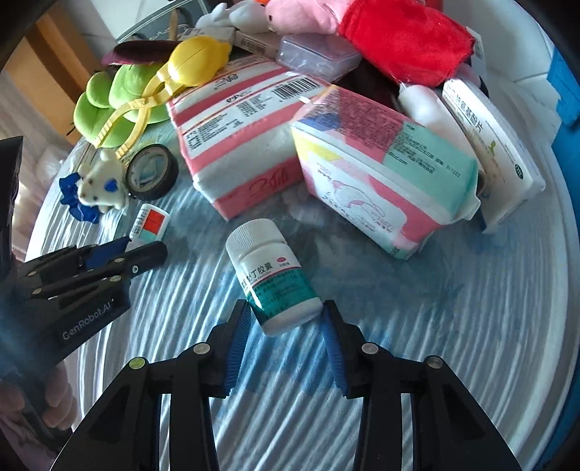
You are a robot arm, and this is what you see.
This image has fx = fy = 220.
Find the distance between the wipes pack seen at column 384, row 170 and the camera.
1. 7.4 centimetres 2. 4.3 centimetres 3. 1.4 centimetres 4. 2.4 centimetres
1.
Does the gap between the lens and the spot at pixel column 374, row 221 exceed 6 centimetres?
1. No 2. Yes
2.
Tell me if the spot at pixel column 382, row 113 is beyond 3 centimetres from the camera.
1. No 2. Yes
2.
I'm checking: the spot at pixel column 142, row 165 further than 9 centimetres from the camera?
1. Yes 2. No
1.
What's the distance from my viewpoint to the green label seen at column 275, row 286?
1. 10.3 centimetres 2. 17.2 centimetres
1.
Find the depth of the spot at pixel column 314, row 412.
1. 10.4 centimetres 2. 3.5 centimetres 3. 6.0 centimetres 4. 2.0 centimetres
1.
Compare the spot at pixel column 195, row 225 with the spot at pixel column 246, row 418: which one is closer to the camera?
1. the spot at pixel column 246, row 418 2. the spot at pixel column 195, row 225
1.
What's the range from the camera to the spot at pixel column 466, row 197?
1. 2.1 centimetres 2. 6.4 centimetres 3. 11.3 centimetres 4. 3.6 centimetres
2.
